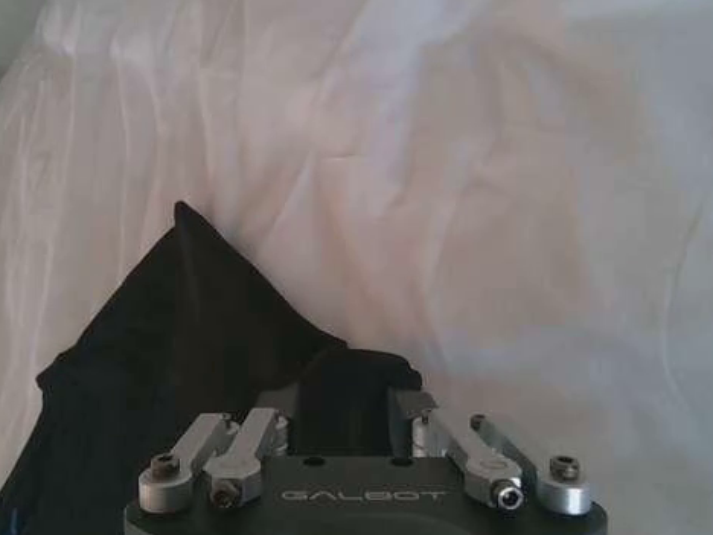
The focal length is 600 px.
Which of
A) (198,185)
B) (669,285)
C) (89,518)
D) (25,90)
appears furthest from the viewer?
(25,90)

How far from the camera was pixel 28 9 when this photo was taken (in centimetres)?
294.0

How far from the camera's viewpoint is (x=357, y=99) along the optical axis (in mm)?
314

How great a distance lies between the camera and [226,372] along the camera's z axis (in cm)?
30.8

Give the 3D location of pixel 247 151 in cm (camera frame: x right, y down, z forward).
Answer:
(-6.9, -7.3, 37.5)

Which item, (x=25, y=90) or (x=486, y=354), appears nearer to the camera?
(x=486, y=354)

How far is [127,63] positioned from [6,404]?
0.365m

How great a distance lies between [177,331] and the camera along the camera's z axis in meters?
0.357

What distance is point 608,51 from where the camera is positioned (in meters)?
0.229

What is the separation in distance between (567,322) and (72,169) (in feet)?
1.838

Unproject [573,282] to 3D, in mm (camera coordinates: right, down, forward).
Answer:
(73, 5, 207)

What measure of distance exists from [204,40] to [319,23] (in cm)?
17.0

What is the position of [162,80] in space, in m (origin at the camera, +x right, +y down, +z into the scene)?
(-0.179, -0.173, 0.538)

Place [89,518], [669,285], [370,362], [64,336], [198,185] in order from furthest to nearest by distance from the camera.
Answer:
[64,336] > [198,185] > [89,518] > [370,362] > [669,285]

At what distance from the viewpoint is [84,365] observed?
0.400 m

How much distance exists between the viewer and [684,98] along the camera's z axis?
20.4 centimetres

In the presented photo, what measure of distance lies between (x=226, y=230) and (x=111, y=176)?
232 mm

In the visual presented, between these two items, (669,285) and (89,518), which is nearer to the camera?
(669,285)

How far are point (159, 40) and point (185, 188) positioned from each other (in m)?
0.229

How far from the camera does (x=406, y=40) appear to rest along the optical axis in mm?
305

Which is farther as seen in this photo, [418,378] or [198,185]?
[198,185]

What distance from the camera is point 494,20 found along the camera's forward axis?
27.3 centimetres

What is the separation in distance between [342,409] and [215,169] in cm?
22.3
